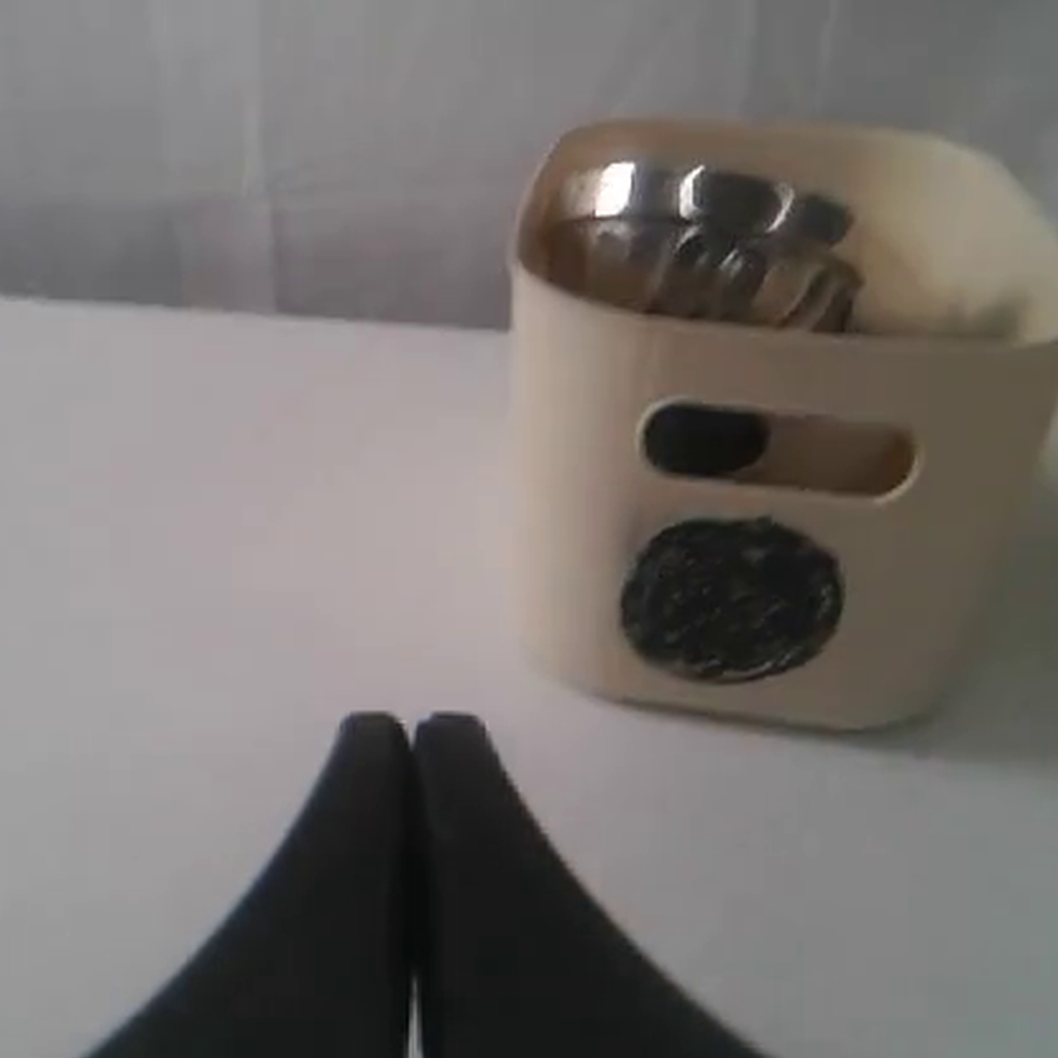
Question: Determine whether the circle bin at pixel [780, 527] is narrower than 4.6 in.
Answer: no

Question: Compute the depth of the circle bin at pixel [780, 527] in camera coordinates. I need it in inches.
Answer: The depth is 14.9 in.

